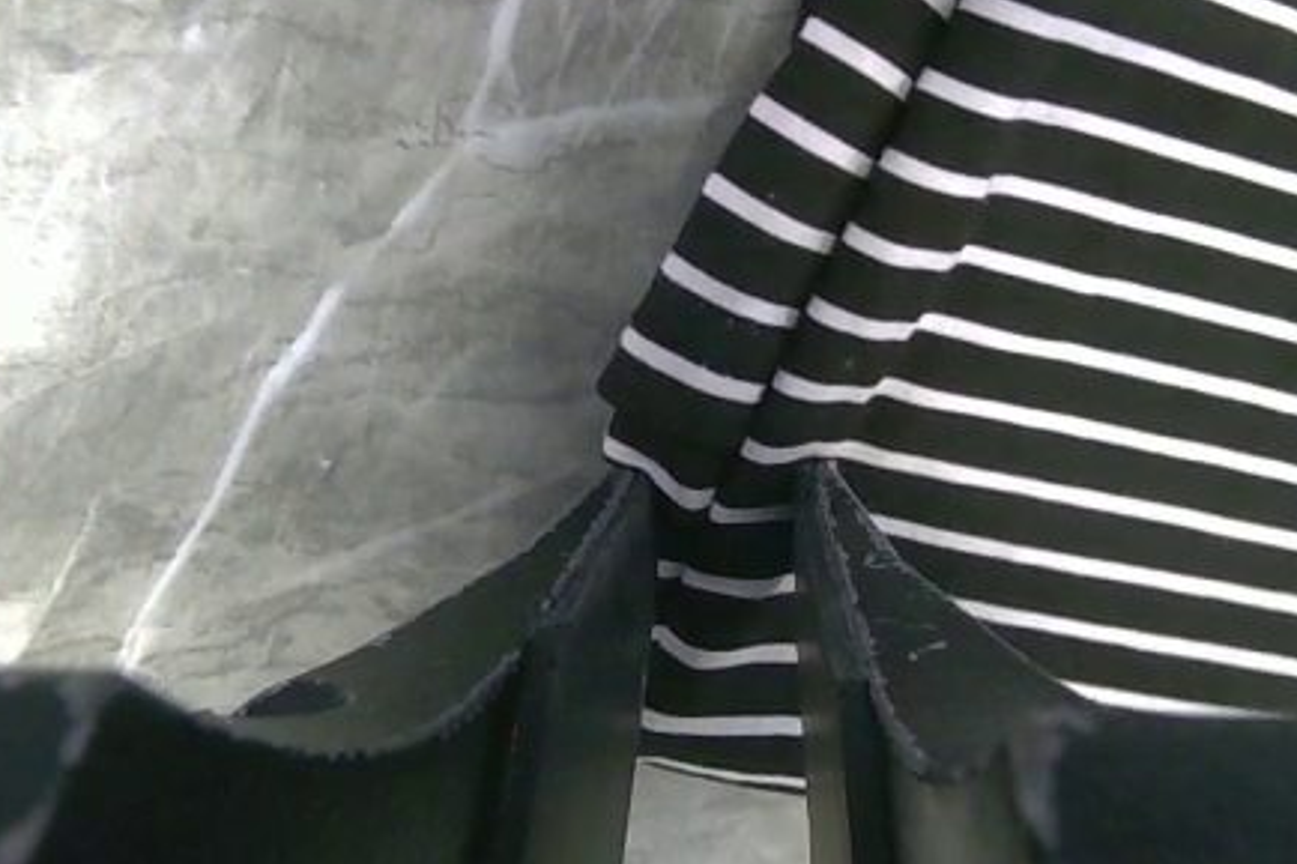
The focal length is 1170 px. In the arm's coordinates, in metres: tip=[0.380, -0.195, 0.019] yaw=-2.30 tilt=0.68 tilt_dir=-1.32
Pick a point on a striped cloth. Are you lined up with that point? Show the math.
Striped cloth: at (1214, 213)
Going straight down, the gripper lands at: (723, 487)
Error right in the image ≈ 0.066 m
Error up in the image ≈ 0.032 m
Image right, in the arm's axes = (cos(yaw), sin(yaw)) = (cos(-2.30), sin(-2.30)) = (-0.666, -0.746)
Image up, in the arm's axes = (-sin(yaw), cos(yaw)) = (0.746, -0.666)
Move = error right · image right + error up · image up = 0.066 · (-0.666, -0.746) + 0.032 · (0.746, -0.666) = (-0.020, -0.071) m
Goal = tip + move = (0.380, -0.195) + (-0.020, -0.071) = (0.360, -0.266) m
Length of the move = √((-0.020)² + (-0.071)²) = 0.074 m
Lined up (within 0.02 m)? 0.074 ≥ 0.02, so no
